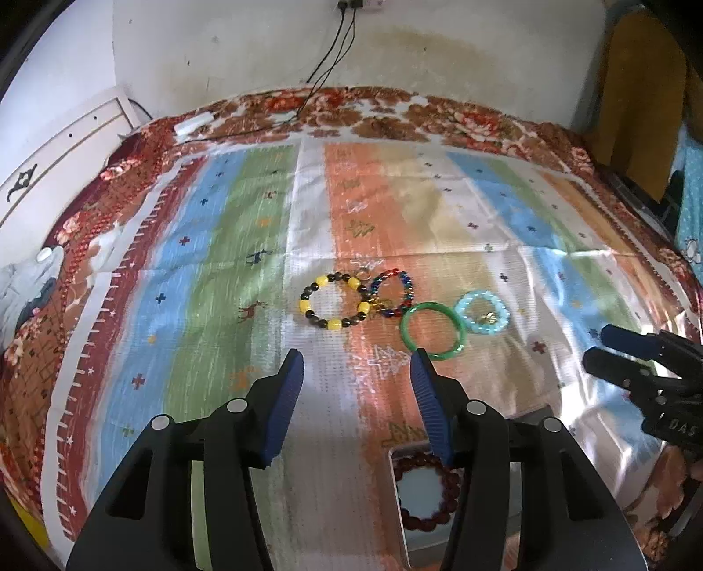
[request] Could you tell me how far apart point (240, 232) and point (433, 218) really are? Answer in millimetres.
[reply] 303 millimetres
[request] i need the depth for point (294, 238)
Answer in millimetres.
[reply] 367 millimetres
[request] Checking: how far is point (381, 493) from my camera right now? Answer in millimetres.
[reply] 176 millimetres
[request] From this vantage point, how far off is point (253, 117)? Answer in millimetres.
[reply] 690 millimetres
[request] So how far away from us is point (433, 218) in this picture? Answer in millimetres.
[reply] 418 millimetres
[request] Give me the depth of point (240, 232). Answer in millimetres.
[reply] 369 millimetres
